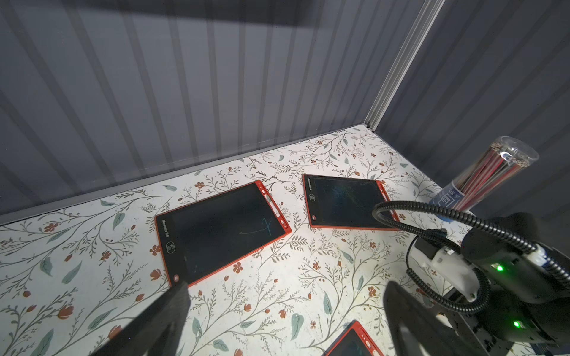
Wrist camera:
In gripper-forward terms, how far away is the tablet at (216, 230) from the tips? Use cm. Close to 23.2 centimetres.
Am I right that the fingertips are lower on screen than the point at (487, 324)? No.
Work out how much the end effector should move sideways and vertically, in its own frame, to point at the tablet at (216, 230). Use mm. Move 128 millimetres to the left and 167 millimetres down.
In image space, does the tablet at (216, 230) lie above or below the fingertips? The tablet at (216, 230) appears above the fingertips in the photo.
